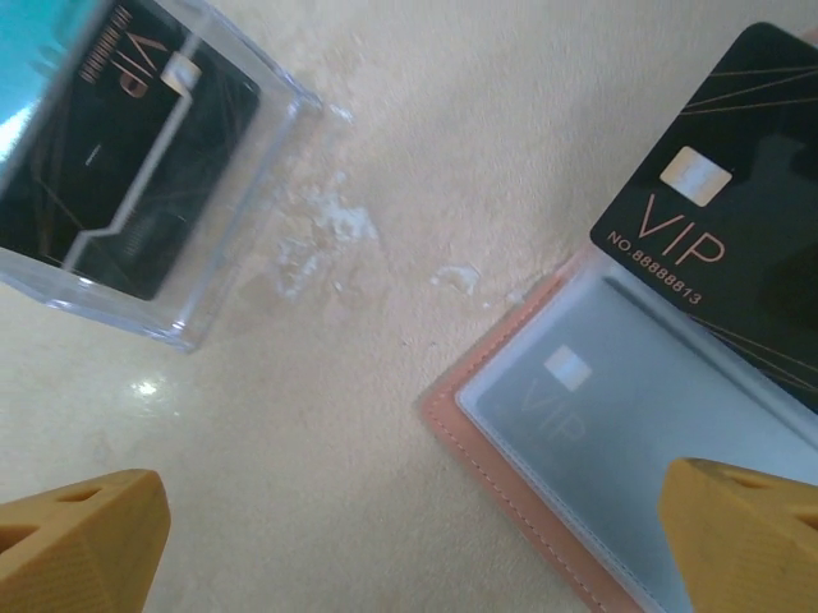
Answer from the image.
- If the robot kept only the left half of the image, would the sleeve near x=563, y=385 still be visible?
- no
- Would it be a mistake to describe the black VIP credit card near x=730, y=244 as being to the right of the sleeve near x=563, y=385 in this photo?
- no
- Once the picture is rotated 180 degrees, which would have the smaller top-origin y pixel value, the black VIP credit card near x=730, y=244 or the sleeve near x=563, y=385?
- the sleeve
